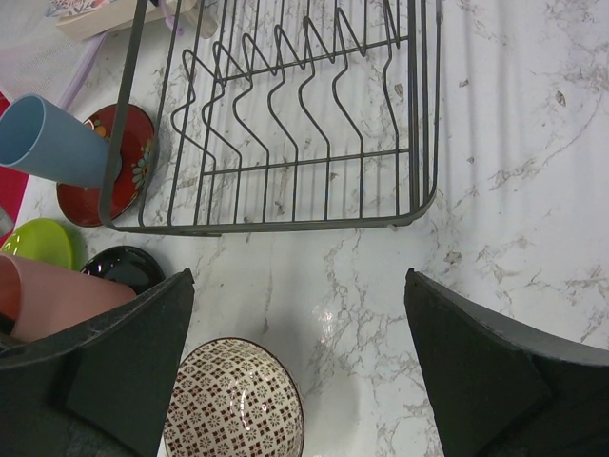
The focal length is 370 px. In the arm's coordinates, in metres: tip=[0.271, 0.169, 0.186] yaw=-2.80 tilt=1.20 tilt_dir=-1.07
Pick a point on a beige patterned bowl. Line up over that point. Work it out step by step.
Beige patterned bowl: pixel (235, 405)
Going straight down, the gripper lands at: (381, 312)
Offset right in the picture ≈ -0.092 m
Offset up in the picture ≈ -0.064 m
Picture right, in the arm's axes = (cos(yaw), sin(yaw)) = (cos(-2.80), sin(-2.80)) = (-0.942, -0.335)
Picture up, in the arm's axes = (-sin(yaw), cos(yaw)) = (0.335, -0.942)
Move = offset right × picture right + offset up × picture up = -0.092 × (-0.942, -0.335) + (-0.064) × (0.335, -0.942) = (0.065, 0.091) m
New position = tip + move = (0.271, 0.169) + (0.065, 0.091) = (0.336, 0.260) m
Length of the move = √(0.065² + 0.091²) = 0.112 m
Lined up before moving (within 0.02 m)? 0.112 ≥ 0.02, so no
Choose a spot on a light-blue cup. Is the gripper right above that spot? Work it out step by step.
Light-blue cup: pixel (45, 143)
Going straight down, the gripper lands at: (381, 312)
Offset right in the picture ≈ -0.286 m
Offset up in the picture ≈ 0.160 m
Picture right, in the arm's axes = (cos(yaw), sin(yaw)) = (cos(-2.80), sin(-2.80)) = (-0.942, -0.335)
Picture up, in the arm's axes = (-sin(yaw), cos(yaw)) = (0.335, -0.942)
Move = offset right × picture right + offset up × picture up = -0.286 × (-0.942, -0.335) + 0.160 × (0.335, -0.942) = (0.323, -0.055) m
New position = tip + move = (0.271, 0.169) + (0.323, -0.055) = (0.594, 0.114) m
Length of the move = √(0.323² + (-0.055)²) = 0.328 m
Lined up (within 0.02 m)? 0.328 ≥ 0.02, so no
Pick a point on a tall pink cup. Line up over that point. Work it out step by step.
Tall pink cup: pixel (48, 299)
Going straight down, the gripper lands at: (381, 312)
Offset right in the picture ≈ -0.238 m
Offset up in the picture ≈ 0.010 m
Picture right, in the arm's axes = (cos(yaw), sin(yaw)) = (cos(-2.80), sin(-2.80)) = (-0.942, -0.335)
Picture up, in the arm's axes = (-sin(yaw), cos(yaw)) = (0.335, -0.942)
Move = offset right × picture right + offset up × picture up = -0.238 × (-0.942, -0.335) + 0.010 × (0.335, -0.942) = (0.228, 0.070) m
New position = tip + move = (0.271, 0.169) + (0.228, 0.070) = (0.499, 0.239) m
Length of the move = √(0.228² + 0.070²) = 0.239 m
Lined up before moving (within 0.02 m)? 0.239 ≥ 0.02, so no
